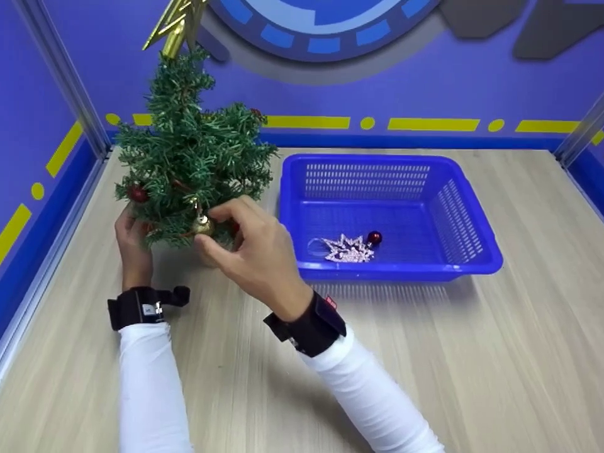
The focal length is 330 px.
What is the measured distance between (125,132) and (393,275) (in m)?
0.500

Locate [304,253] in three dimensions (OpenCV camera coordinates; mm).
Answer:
(4, 53, 646)

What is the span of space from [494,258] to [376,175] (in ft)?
0.867

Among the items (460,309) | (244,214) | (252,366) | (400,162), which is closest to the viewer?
(244,214)

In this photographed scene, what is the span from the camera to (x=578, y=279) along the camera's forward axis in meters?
0.658

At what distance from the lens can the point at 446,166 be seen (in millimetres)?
687

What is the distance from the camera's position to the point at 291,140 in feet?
2.776

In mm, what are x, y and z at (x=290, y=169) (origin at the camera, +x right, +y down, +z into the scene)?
(-23, -113, 659)

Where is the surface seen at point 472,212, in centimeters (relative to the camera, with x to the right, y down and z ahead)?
(29.9, -2.5, 61.1)

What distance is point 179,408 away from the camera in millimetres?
430

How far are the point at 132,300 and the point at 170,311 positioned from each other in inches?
3.82

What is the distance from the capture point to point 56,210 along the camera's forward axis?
0.688 metres

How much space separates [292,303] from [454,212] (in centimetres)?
43.6

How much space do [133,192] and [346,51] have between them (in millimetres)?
535

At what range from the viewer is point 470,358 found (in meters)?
0.556

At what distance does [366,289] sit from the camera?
61.6cm

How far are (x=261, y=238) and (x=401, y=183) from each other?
0.449 metres

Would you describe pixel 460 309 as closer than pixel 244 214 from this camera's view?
No

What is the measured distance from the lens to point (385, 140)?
0.874 m

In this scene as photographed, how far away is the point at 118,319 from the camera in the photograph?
47.0 cm

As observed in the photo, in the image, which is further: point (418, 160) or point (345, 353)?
point (418, 160)

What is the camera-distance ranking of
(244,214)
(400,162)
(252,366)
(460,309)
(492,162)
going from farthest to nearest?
(492,162)
(400,162)
(460,309)
(252,366)
(244,214)

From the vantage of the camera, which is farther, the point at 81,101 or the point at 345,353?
the point at 81,101
